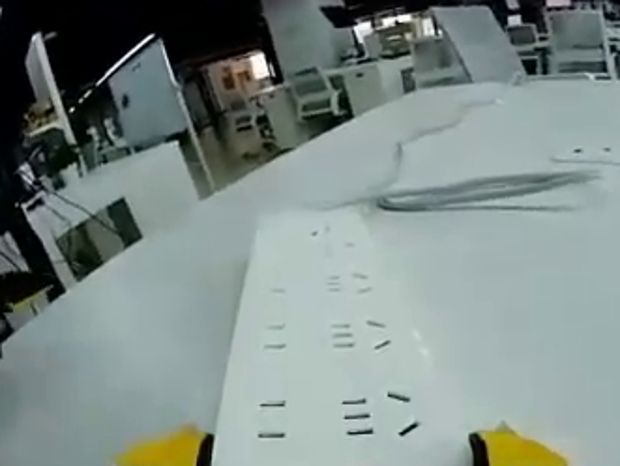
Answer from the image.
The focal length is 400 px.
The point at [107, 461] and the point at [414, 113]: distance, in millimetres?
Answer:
approx 731 mm
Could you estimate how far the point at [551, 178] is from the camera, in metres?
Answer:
Estimated at 0.296 m.
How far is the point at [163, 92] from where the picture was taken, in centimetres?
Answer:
The point at [163, 92] sits about 220.9 cm away.
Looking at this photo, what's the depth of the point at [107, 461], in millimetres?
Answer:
Maybe 166 mm.
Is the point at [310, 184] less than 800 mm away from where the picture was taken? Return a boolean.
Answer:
true
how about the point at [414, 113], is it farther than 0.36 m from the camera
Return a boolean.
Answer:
true
